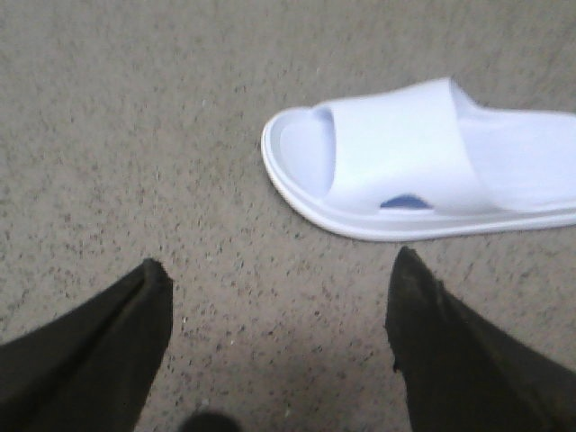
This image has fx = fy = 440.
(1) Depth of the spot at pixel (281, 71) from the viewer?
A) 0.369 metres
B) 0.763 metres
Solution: A) 0.369 metres
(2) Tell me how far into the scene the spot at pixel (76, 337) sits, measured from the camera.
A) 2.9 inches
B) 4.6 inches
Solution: A) 2.9 inches
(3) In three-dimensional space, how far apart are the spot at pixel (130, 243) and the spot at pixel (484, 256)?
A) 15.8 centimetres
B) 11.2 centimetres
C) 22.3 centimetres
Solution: C) 22.3 centimetres
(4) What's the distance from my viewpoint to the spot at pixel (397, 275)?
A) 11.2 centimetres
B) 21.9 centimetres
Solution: A) 11.2 centimetres
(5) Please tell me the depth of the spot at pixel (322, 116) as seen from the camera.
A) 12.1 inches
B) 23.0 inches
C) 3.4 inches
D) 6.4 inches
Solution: A) 12.1 inches
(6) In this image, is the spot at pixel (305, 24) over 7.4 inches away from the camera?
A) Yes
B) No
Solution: A) Yes
